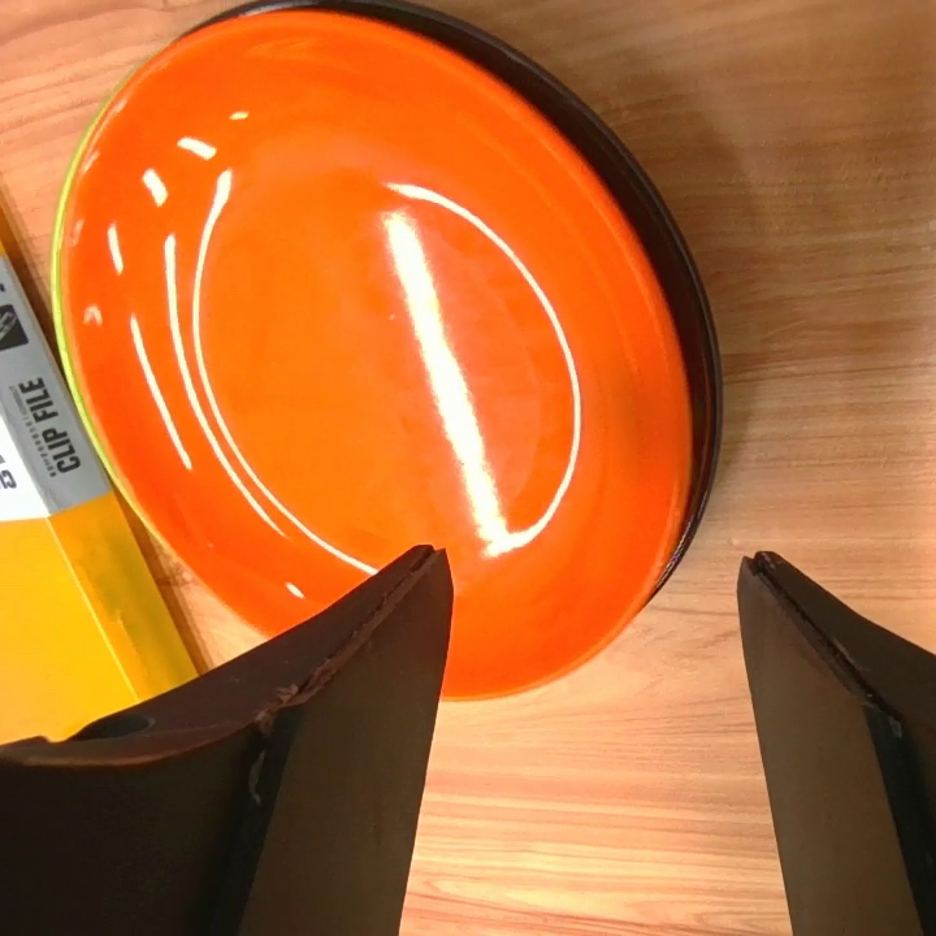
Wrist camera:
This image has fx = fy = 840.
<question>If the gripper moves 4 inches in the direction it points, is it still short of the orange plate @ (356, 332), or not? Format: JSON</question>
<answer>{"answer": false}</answer>
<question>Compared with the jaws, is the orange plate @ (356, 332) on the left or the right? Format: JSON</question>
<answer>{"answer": "left"}</answer>
